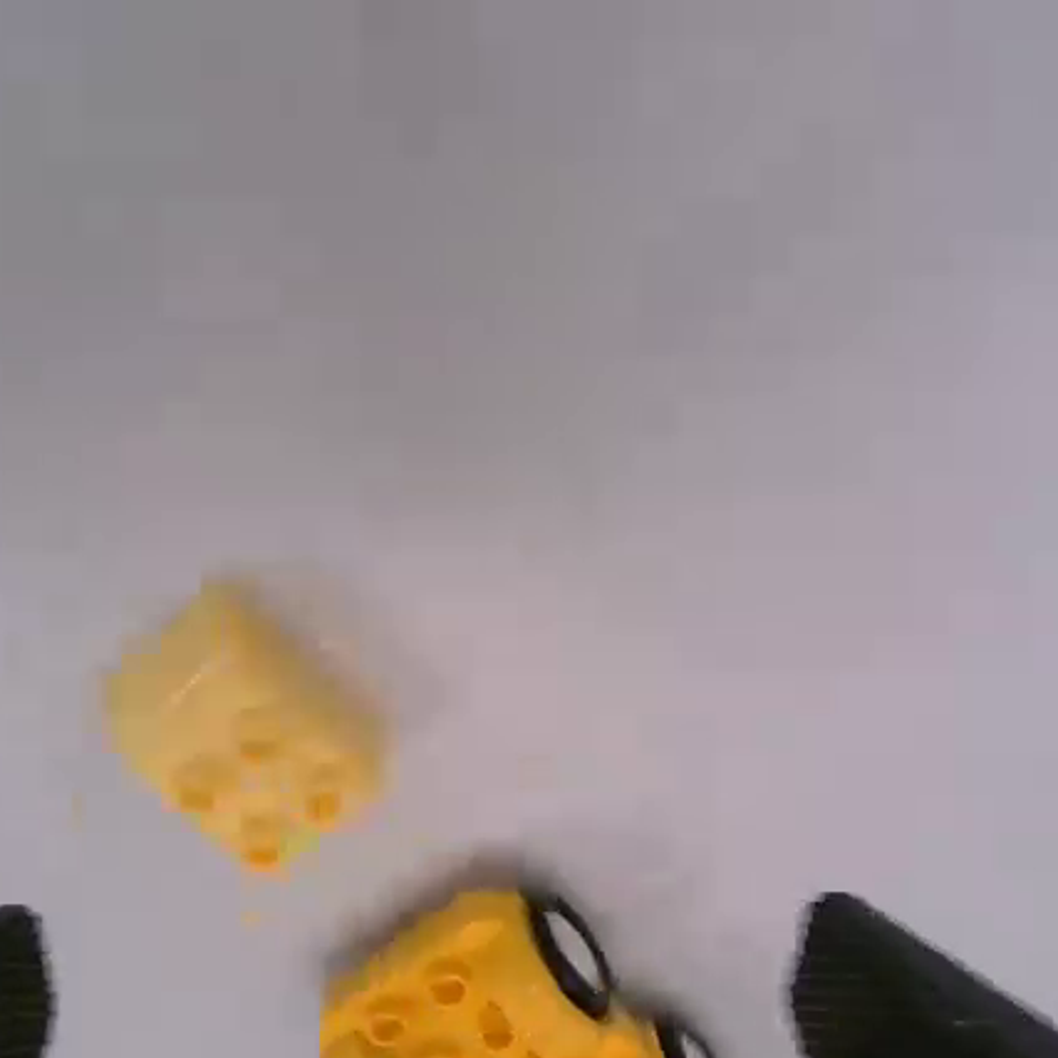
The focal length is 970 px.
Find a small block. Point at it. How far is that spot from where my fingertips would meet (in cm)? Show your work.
Where the fingertips would meet: at (425, 955), depth ≈ 9.5 cm
Small block: at (249, 732), depth ≈ 16.6 cm
Ahead = object depth − fingertip depth = 16.6 − 9.5 = 7.1 cm
Right of the fingertips ≈ -3.0 cm
Down from the fingertips ≈ -1.2 cm
Total distance = √(ahead² + right² + down²) = √(7.1² + (-3.0)² + (-1.2)²) = 7.8 cm
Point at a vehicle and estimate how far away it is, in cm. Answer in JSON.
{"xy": [462, 1027], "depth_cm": 18.9}
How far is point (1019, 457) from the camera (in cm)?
16.2
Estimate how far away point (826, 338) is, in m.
0.155
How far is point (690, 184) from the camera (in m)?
0.147
